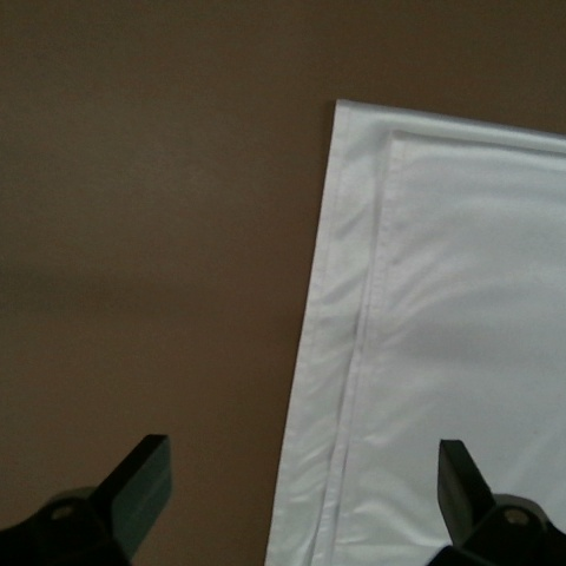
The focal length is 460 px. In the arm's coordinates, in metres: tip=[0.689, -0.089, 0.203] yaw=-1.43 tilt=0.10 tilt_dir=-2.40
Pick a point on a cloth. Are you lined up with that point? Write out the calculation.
Cloth: at (519, 307)
Where the gripper would land: (307, 324)
Offset right in the picture ~ 0.172 m
Offset up in the picture ~ 0.009 m
Picture right, in the arm's axes = (cos(yaw), sin(yaw)) = (cos(-1.43), sin(-1.43)) = (0.140, -0.990)
Picture up, in the arm's axes = (-sin(yaw), cos(yaw)) = (0.990, 0.140)
Move = offset right * picture right + offset up * picture up = 0.172 * (0.140, -0.990) + 0.009 * (0.990, 0.140) = (0.033, -0.169) m
Goal = tip + move = (0.689, -0.089) + (0.033, -0.169) = (0.722, -0.258) m
Distance to move = sqrt(0.033**2 + (-0.169)**2) = 0.172 m
Lined up (within 0.02 m)? 0.172 >= 0.02, so no
